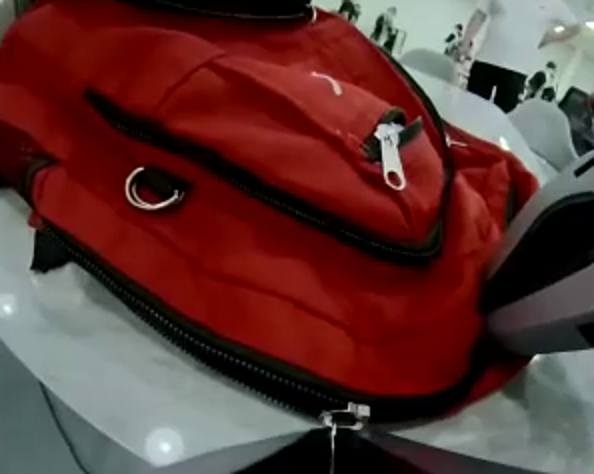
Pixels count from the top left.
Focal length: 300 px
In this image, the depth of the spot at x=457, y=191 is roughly 20.5 centimeters.
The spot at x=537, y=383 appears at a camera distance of 12.9 centimeters.
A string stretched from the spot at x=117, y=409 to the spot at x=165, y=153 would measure 12.8 centimeters.
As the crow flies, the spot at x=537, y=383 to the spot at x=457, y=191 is 14.1 centimeters.
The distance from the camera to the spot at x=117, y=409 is 10.0 centimeters.
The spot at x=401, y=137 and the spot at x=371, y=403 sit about 14.9 centimeters from each other.
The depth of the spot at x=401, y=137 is 17.6 centimeters.
